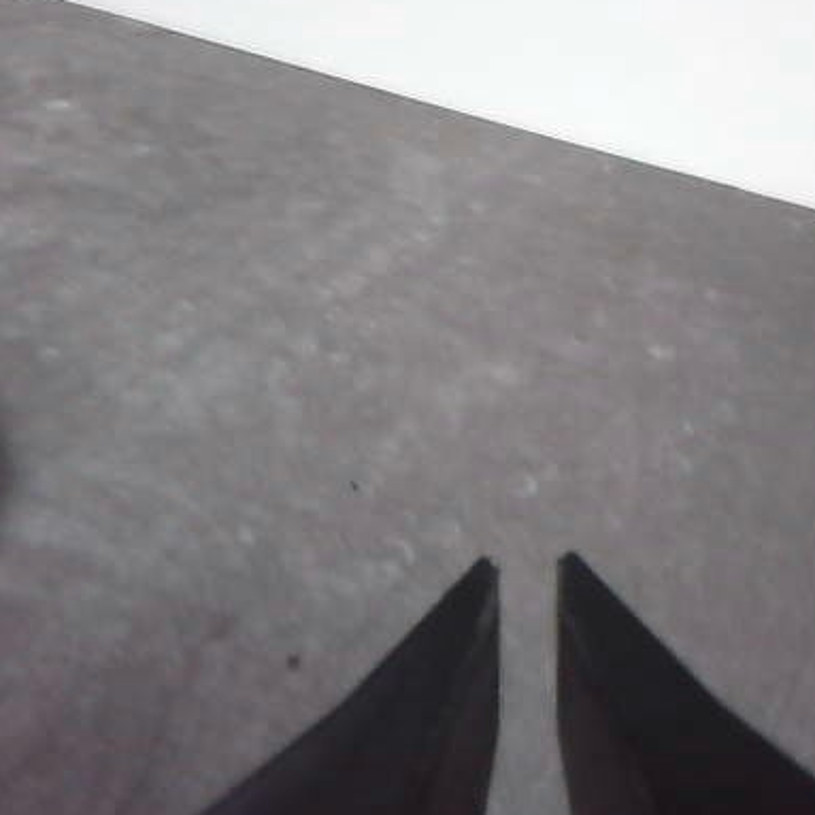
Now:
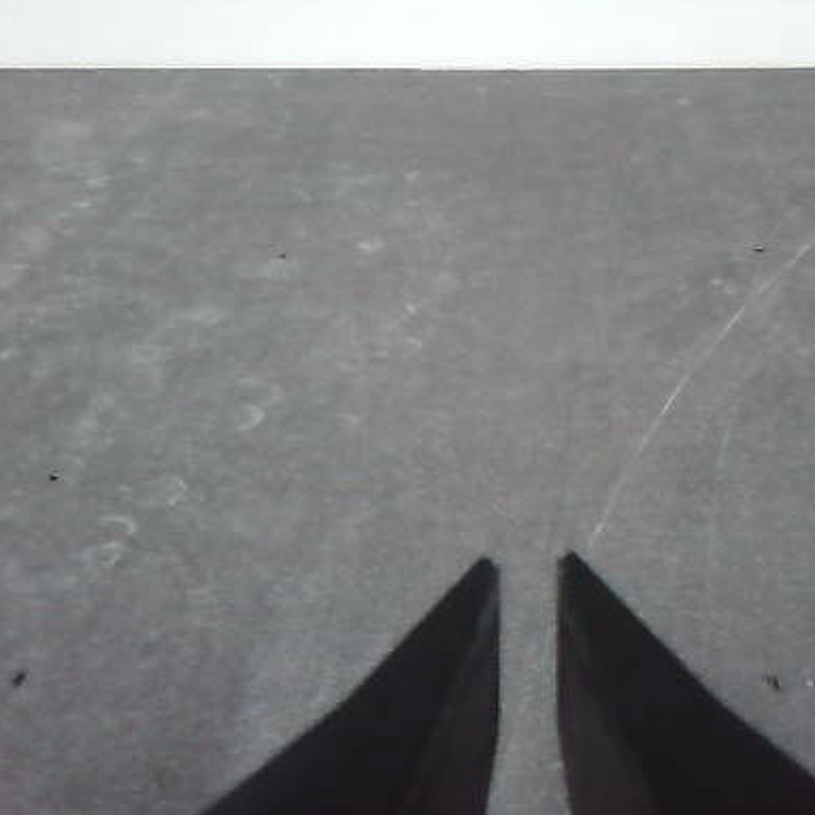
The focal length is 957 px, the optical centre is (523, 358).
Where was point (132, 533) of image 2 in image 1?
[409, 561]
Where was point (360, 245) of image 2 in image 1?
[652, 350]
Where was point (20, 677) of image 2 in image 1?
[294, 661]
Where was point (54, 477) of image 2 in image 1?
[355, 485]
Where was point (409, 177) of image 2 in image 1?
[709, 295]
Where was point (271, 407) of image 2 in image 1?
[545, 483]
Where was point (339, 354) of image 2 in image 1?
[614, 451]
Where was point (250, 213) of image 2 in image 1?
[559, 288]
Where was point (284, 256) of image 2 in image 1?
[581, 338]
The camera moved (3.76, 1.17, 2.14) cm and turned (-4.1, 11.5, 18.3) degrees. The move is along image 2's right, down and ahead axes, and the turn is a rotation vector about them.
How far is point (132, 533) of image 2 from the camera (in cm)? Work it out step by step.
In image 1: (409, 561)
Lens distortion: small
With the camera's turn undone = (409, 561) rotated by (4.1, -11.5, -18.3) degrees = (275, 555)
Disparity in x = 275 − 132 = 143 px
Pixels from centre = 275 − 523 = -248 px
Depth = (focal length × move right − pixels from centre × move ahead) ÷ disparity = (957 × 3.76 − (-248) × 2.14) ÷ 143 = (3598.32 − (-530.72)) ÷ 143 = 4129.04 ÷ 143 = 28.9 cm
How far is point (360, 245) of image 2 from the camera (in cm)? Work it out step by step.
In image 1: (652, 350)
Lens distortion: small
With the camera's turn undone = (652, 350) rotated by (4.1, -11.5, -18.3) degrees = (442, 273)
Disparity in x = 442 − 360 = 82 px
Pixels from centre = 442 − 523 = -81 px
Depth = (focal length × move right − pixels from centre × move ahead) ÷ disparity = (957 × 3.76 − (-81) × 2.14) ÷ 82 = (3598.32 − (-173.34)) ÷ 82 = 3771.66 ÷ 82 = 46.0 cm
